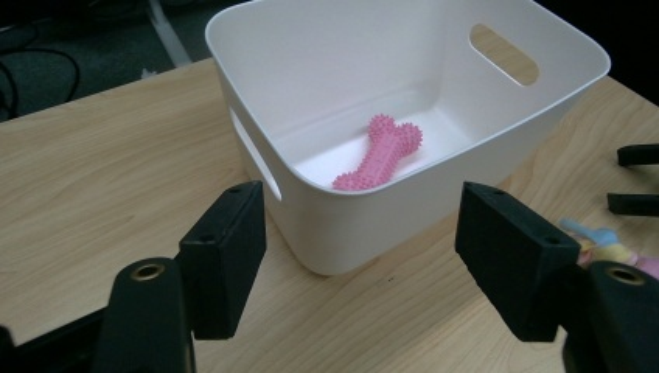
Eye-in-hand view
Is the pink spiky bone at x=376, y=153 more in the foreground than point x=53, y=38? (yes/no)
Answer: Yes
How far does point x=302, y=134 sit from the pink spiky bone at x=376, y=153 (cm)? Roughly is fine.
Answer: Approximately 9 cm
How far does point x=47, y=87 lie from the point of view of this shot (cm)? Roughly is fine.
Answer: Approximately 124 cm
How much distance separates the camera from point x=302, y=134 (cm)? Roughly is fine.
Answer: Approximately 36 cm
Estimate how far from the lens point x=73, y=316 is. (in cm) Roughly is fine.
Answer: Approximately 25 cm
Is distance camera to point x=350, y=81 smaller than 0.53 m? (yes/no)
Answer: Yes
